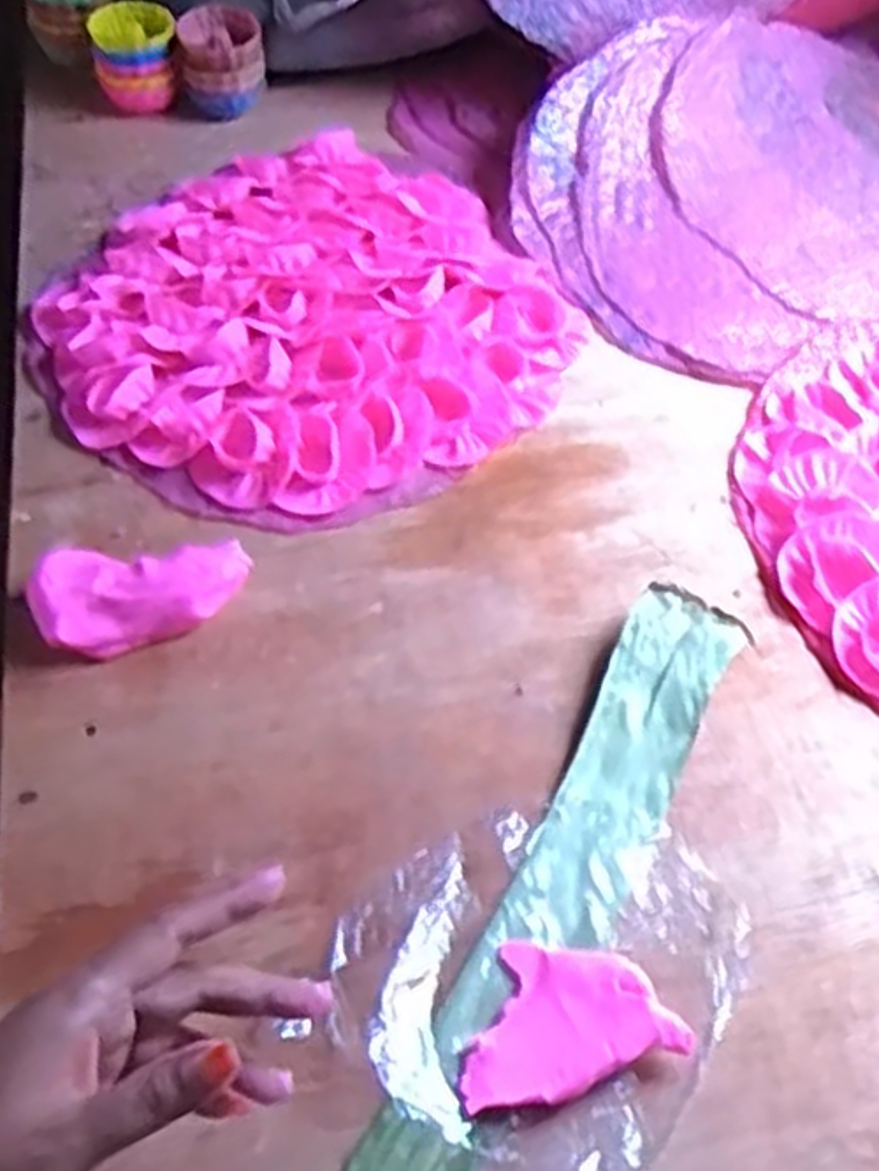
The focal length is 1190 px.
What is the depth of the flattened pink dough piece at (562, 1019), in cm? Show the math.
Edges: (464, 1050), (695, 1050)
True size ≈ 9.8 cm
Size in the image = 695 − 464 = 231 px
Depth = focal length × true size / size in the image = 1190 × 9.8 / 231 = 50.5 cm
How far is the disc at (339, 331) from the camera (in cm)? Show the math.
Edges: (77, 445), (486, 214)
True size ≈ 30.0 cm
Size in the image = √((486 − 77)² + (445 − 214)²) = 470 px
Depth = focal length × true size / size in the image = 1190 × 30.0 / 470 = 76.0 cm
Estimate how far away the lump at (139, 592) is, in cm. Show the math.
Edges: (25, 589), (248, 579)
True size ≈ 11.5 cm
Size in the image = √((248 − 25)² + (589 − 579)²) = 223 px
Depth = focal length × true size / size in the image = 1190 × 11.5 / 223 = 61.4 cm
